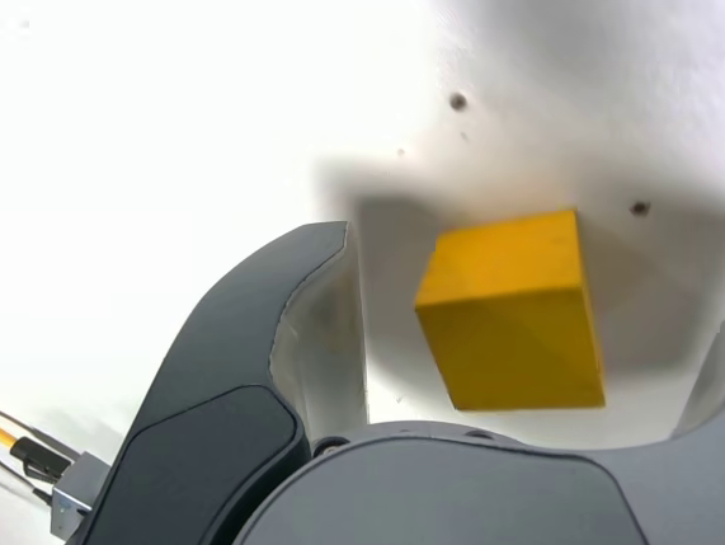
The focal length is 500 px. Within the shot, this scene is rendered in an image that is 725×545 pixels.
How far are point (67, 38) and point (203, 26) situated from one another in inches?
2.14

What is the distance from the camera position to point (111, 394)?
28.1 cm

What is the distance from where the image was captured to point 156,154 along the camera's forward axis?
0.176 meters

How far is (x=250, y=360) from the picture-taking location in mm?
79

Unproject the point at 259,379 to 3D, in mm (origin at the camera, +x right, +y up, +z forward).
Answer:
(-16, -16, 76)

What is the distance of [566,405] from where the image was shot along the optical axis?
0.424 ft

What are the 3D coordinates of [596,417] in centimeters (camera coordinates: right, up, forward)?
(8.5, -5.2, 18.1)

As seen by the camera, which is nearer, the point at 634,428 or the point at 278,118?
the point at 278,118

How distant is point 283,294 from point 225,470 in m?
0.036

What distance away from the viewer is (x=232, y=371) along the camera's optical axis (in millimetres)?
78

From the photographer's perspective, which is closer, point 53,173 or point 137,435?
point 137,435

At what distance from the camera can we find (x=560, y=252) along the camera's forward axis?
0.125 metres

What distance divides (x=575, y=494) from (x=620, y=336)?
12.1 centimetres

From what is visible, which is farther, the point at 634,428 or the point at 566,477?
the point at 634,428

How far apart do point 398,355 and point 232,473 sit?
0.439ft

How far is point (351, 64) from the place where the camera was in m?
0.138

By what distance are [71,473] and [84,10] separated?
29.5cm

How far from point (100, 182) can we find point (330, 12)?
0.117 meters

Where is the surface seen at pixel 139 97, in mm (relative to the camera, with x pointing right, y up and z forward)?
(-76, 60, 165)

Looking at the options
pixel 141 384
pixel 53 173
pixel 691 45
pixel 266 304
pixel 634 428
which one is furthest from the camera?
pixel 141 384

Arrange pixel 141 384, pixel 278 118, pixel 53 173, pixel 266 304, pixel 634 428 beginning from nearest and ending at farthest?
pixel 266 304 < pixel 278 118 < pixel 634 428 < pixel 53 173 < pixel 141 384

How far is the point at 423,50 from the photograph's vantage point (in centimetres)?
13.1

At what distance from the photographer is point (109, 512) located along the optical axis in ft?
0.201
